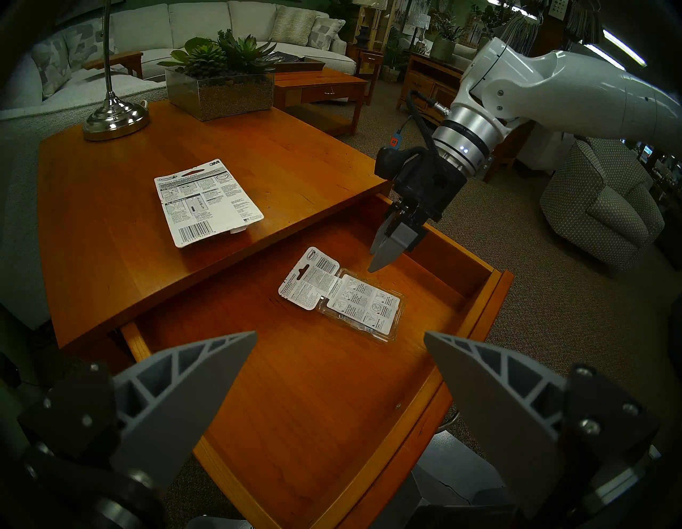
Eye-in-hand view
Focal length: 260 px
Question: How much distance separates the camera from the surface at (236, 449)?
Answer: 24.3 cm.

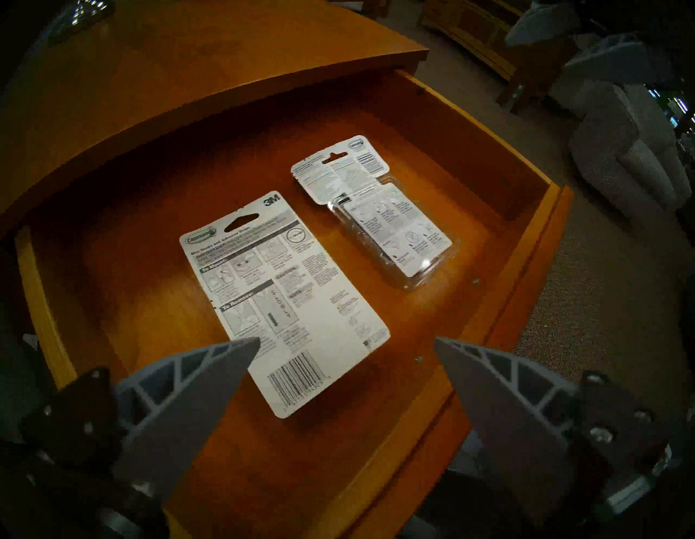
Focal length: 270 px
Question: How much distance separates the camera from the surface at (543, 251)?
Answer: 20.8 cm.

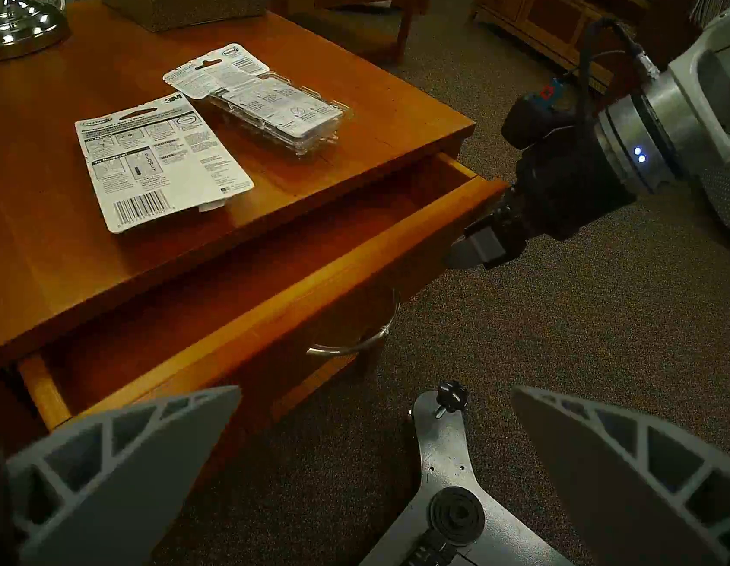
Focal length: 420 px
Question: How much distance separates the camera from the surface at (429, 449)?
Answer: 75.4 cm.

